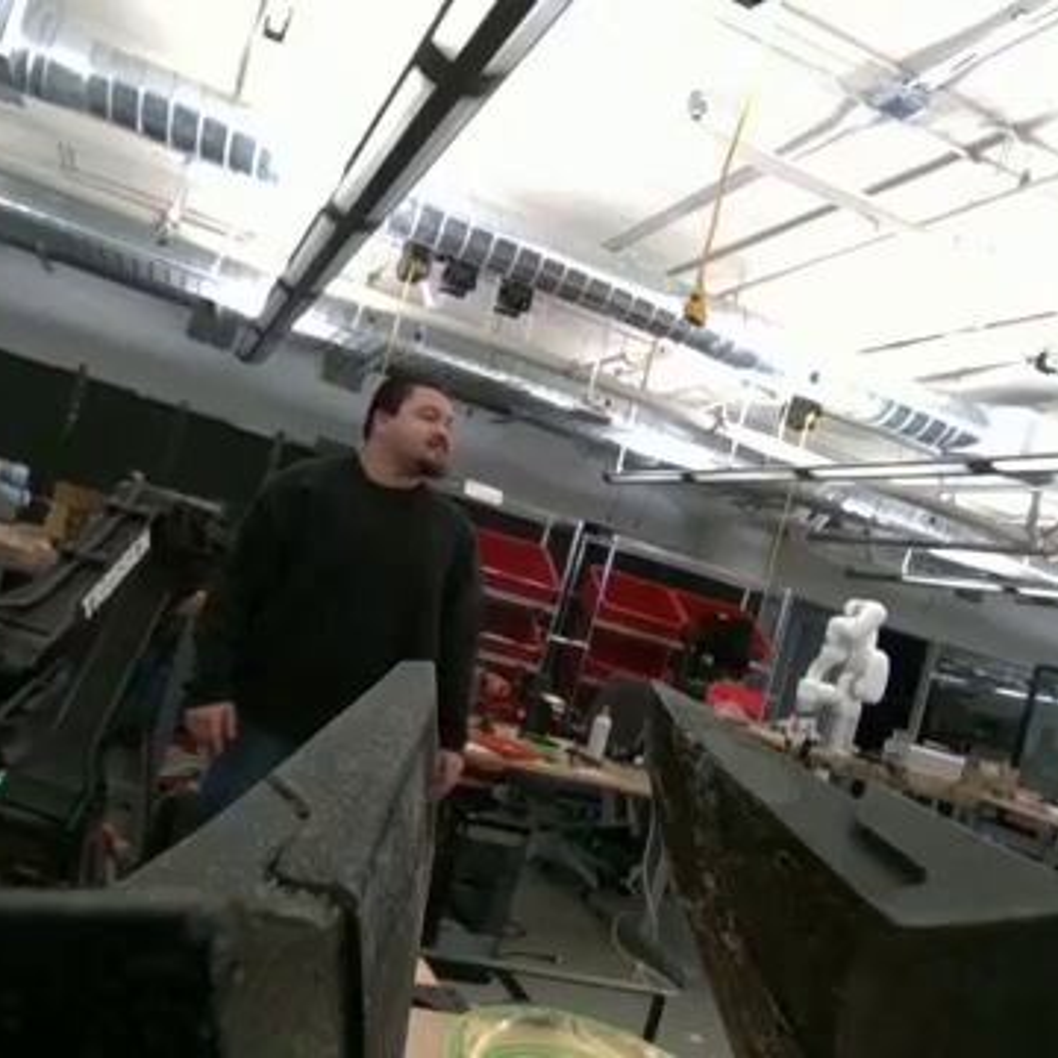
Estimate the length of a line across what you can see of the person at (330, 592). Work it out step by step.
Real size ≈ 51.9 cm
Edges: (204, 606), (476, 578)
Size in the image = √((476 − 204)² + (606 − 578)²) = 273 px
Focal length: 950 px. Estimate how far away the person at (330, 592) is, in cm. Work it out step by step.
Depth = focal length × real size / size in the image = 950 × 51.9 / 273 = 180.6 cm
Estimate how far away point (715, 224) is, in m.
3.615
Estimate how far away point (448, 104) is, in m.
2.124
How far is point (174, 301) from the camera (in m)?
4.743
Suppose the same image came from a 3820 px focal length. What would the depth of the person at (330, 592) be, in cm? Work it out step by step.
Depth = focal length × real size / size in the image = 3820 × 51.9 / 273 = 726.2 cm
